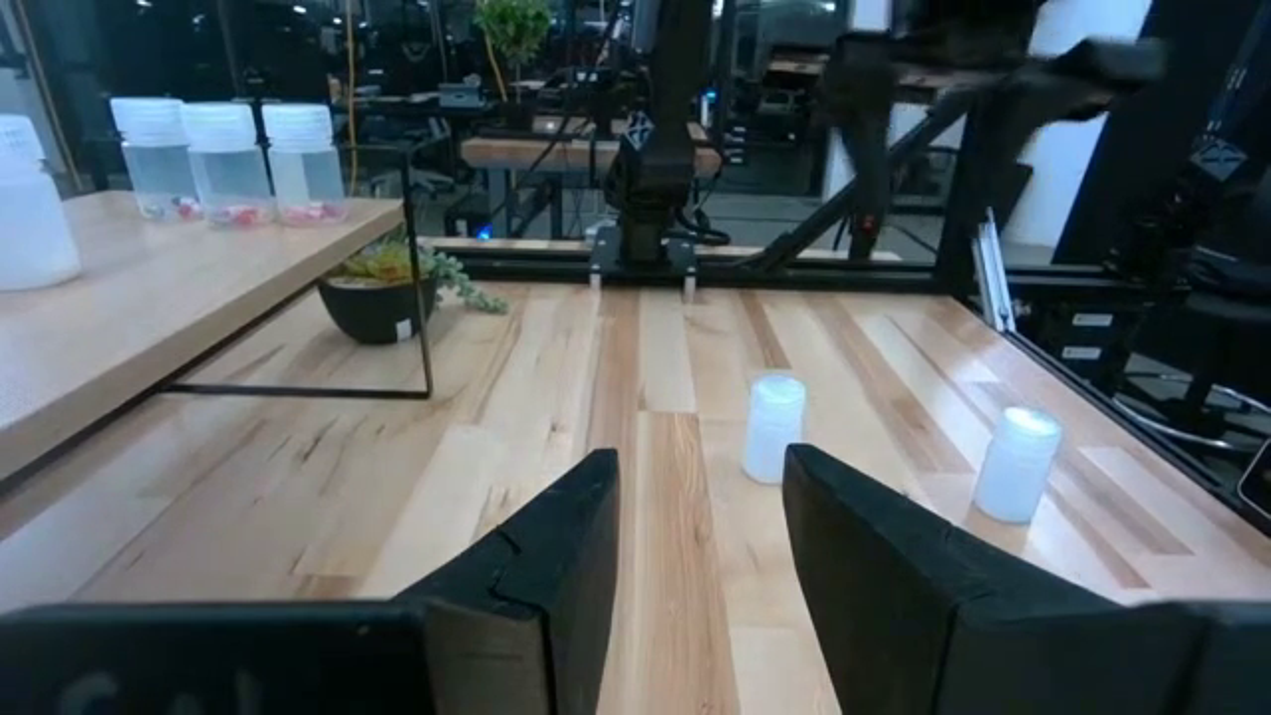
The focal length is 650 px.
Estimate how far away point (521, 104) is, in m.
2.375
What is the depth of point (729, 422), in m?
0.475
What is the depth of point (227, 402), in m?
0.474
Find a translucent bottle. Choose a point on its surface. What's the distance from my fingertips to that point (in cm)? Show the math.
Where the fingertips would meet: at (701, 477), depth ≈ 11.0 cm
Translucent bottle: at (306, 179), depth ≈ 37.3 cm
Forward = object depth - fingertip depth = 37.3 - 11.0 = 26.3 cm
Right of the fingertips ≈ -20.5 cm
Down from the fingertips ≈ -12.7 cm
Distance = √(forward² + right² + down²) = √(26.3² + (-20.5)² + (-12.7)²) = 35.7 cm
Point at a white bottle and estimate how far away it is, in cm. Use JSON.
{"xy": [147, 116], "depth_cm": 34.2}
